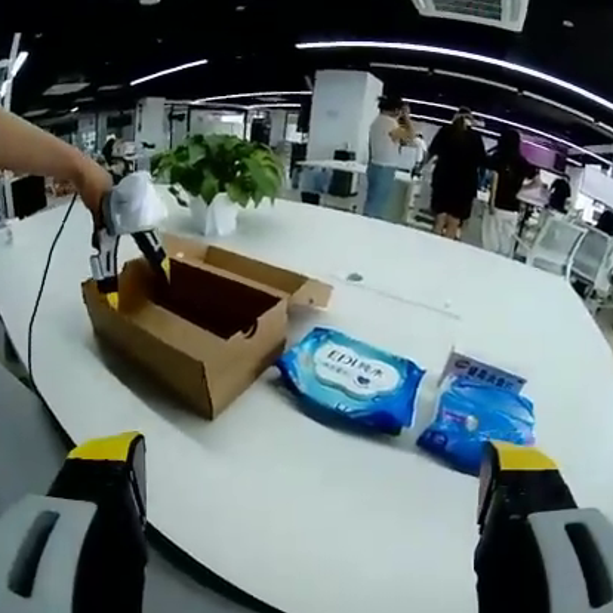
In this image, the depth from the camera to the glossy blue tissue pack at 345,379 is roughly 35.9 cm.
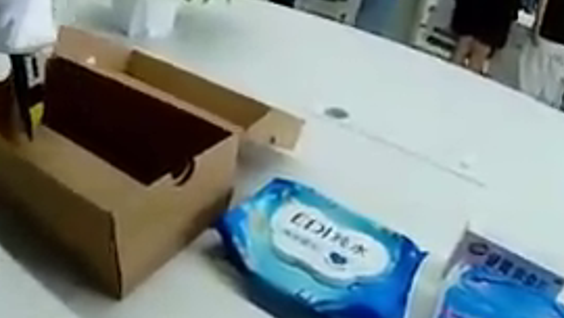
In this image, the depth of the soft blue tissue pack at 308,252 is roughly 36.4 cm.
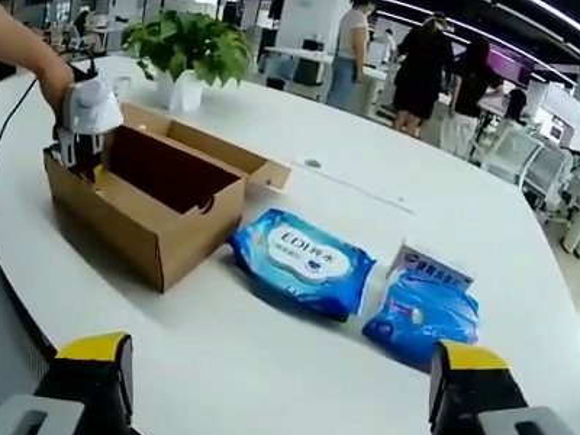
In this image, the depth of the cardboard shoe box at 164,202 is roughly 46.1 cm.
